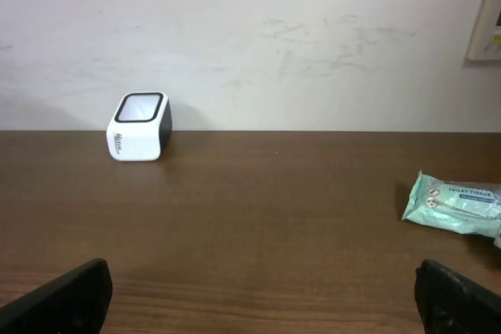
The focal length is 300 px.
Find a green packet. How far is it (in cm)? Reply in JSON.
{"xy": [464, 208], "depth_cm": 33.8}
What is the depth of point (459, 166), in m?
0.487
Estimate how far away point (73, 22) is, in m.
0.555
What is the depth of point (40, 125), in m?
0.661
